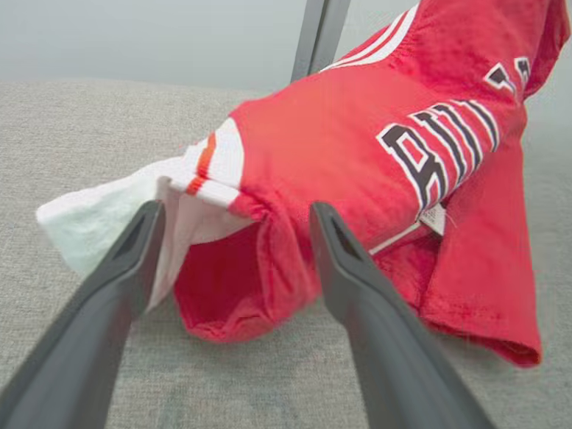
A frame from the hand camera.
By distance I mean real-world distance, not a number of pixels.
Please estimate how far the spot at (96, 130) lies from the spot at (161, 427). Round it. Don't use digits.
Twenty-three centimetres
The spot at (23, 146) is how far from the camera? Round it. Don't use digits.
Twenty-five centimetres
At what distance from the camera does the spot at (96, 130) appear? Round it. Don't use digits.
Twenty-eight centimetres
